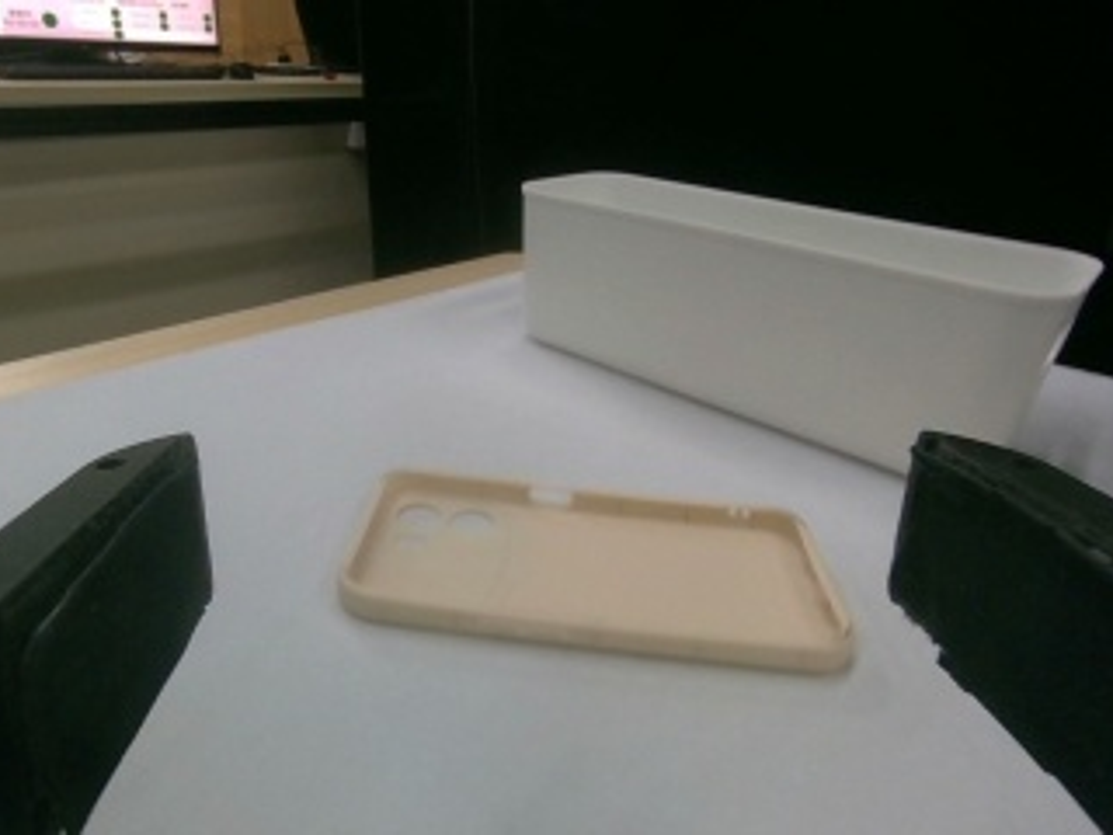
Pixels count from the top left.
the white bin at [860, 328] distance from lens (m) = 0.328
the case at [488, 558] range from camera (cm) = 28.1
